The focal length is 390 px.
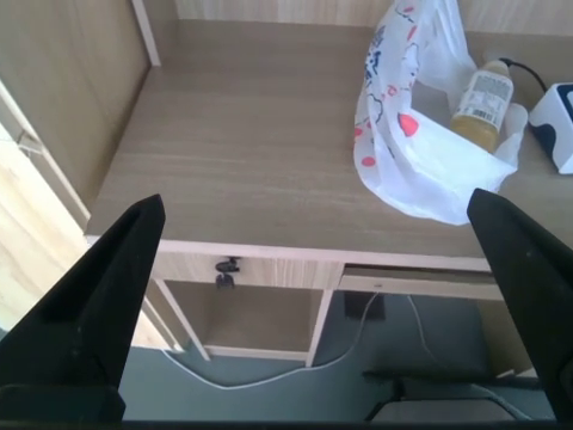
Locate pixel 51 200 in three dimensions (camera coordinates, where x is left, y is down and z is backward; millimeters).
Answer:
(286, -18, -473)

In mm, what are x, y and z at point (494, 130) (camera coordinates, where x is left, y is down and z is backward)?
(-266, -107, -509)

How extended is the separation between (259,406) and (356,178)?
2.496ft

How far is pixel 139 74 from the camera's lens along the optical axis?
0.623 m

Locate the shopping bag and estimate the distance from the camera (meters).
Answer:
(410, 131), 0.443 meters

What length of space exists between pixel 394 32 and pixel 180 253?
0.405 m

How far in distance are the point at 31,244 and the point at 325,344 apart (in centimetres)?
80.0

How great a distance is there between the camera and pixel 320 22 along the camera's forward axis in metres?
0.730

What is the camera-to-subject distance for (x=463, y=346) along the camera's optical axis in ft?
3.698

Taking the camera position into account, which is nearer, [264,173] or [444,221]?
[444,221]

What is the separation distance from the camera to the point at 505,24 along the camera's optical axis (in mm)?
723

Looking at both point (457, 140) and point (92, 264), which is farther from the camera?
point (457, 140)

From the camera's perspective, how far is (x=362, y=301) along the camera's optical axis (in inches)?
47.03

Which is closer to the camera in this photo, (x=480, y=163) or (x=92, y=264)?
(x=92, y=264)

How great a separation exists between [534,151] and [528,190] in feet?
0.258

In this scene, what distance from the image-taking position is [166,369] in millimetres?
1069

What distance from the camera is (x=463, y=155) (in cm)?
42.5

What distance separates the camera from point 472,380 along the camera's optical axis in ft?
3.534
